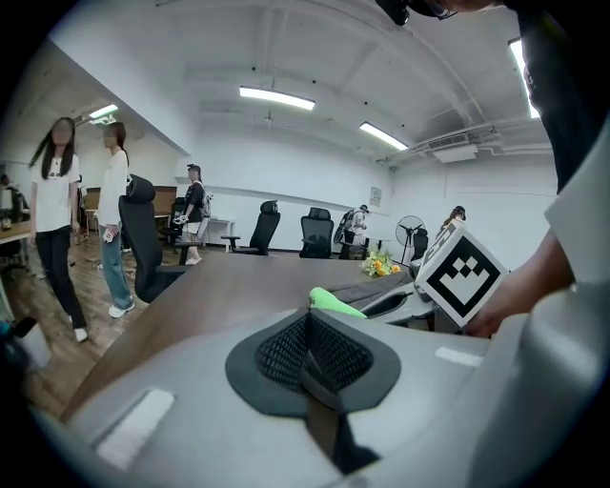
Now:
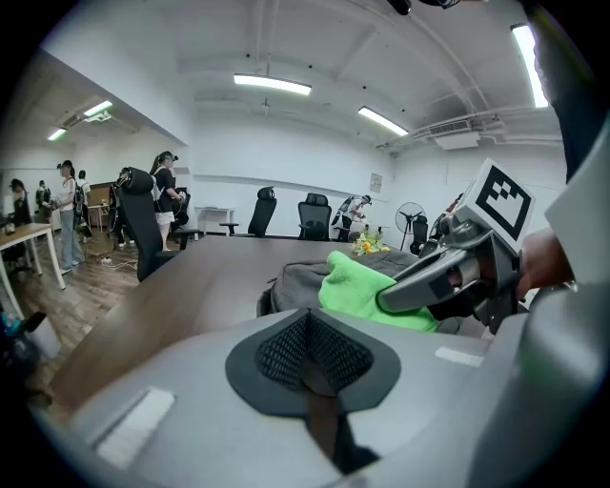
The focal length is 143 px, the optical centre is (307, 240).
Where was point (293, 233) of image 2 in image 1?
[295, 247]
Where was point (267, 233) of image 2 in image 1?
[270, 246]
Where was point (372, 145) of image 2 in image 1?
[372, 159]
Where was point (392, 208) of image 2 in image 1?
[392, 221]
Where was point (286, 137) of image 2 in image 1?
[288, 151]
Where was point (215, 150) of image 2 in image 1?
[218, 161]
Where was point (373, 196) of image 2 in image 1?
[373, 210]
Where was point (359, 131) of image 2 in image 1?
[360, 145]
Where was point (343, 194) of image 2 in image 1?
[344, 208]
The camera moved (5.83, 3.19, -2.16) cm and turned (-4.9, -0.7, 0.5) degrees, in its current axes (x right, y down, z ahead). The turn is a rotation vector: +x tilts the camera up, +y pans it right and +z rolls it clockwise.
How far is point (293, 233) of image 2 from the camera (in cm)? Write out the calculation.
Same point in image 1: (295, 247)
Lens distortion: small
Without the rotation = (295, 247) rotated by (4.9, 0.7, -0.5) degrees = (297, 235)
Parallax in x = 297 − 293 = 4 px, too small to triangulate
Depth ≈ 370.3 cm
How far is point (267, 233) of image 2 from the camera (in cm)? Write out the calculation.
Same point in image 1: (270, 246)
Lens distortion: small
Without the rotation = (270, 246) rotated by (4.9, 0.7, -0.5) degrees = (272, 234)
Parallax in x = 272 − 267 = 5 px, too small to triangulate
Depth ≈ 351.7 cm
